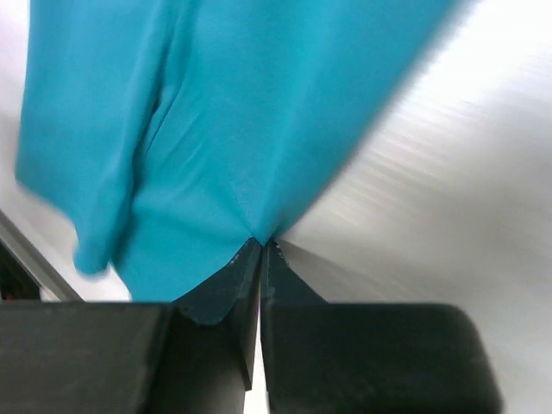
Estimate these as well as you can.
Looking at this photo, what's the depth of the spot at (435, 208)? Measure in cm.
10.8 cm

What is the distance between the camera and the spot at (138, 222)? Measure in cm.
20.8 cm

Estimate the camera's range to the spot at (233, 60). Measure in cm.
13.6 cm

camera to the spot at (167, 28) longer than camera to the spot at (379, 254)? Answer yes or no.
Yes

